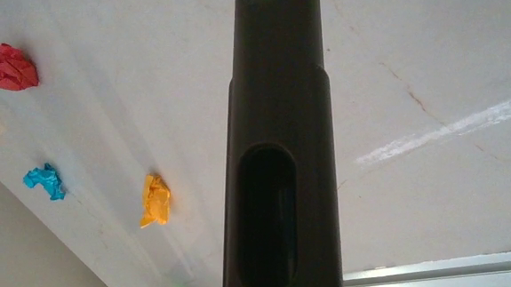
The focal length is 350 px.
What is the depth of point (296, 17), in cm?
7.7
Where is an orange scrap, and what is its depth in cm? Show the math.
Location: (154, 200)
Opposite edges: (154, 222), (160, 175)
Size in pixels = sqrt((160 - 154)^2 + (222 - 175)^2) = 47 px
Actual size ≈ 5.0 cm
Depth = focal length * actual size / size in pixels = 350 * 5.0 / 47 = 37.2 cm
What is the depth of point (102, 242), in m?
0.546
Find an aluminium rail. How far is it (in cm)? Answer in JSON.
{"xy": [444, 274], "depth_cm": 26.0}
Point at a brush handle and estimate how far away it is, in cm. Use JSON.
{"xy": [280, 199], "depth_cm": 7.3}
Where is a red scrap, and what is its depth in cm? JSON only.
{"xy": [19, 67], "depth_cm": 33.1}
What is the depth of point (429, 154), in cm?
20.9
